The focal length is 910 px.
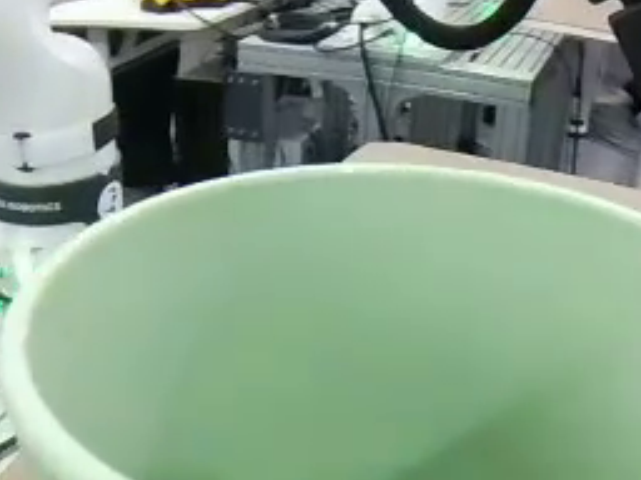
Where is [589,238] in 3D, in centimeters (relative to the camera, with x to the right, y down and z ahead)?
(3.3, -0.1, 11.0)

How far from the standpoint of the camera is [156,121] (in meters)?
2.247

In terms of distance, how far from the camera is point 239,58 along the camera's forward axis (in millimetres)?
1792

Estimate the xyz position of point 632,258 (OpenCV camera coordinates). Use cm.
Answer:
(3.8, 0.2, 10.6)

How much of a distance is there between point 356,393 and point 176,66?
87.46 inches

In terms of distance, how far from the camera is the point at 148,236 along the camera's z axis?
0.104 metres

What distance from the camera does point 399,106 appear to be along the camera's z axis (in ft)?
5.523

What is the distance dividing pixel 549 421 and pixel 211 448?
46mm

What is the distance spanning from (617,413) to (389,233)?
38 mm

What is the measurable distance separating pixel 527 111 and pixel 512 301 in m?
1.527

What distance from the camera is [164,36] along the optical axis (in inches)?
85.11

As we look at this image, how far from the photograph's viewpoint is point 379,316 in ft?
0.399

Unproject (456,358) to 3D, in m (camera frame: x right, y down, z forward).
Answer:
(0.019, 0.016, 0.122)

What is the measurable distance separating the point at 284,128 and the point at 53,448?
186.2 centimetres

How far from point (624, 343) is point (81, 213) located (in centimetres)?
67.6

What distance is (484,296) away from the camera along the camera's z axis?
0.118m

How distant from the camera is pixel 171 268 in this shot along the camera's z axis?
108 millimetres

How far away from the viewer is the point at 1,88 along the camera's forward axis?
2.237 feet
